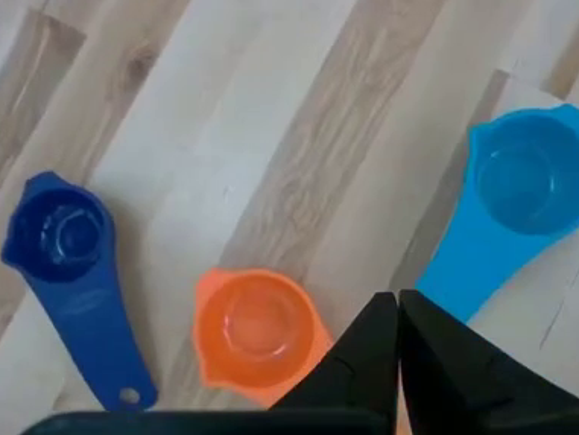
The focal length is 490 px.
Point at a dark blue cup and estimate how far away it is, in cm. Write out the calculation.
Position in the image: (56, 234)
Edges: (25, 189), (156, 385)
Size in pixels = sqrt((156 - 25)^2 + (385 - 189)^2) = 236 px
True size: about 12.5 cm
Depth = focal length * true size / size in pixels = 490 * 12.5 / 236 = 26.0 cm
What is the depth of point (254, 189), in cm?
28.1
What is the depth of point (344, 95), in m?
0.28
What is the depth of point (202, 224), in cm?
27.9
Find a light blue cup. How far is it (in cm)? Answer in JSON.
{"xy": [532, 184], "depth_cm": 27.4}
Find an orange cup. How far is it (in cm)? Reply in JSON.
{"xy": [254, 329], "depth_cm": 26.5}
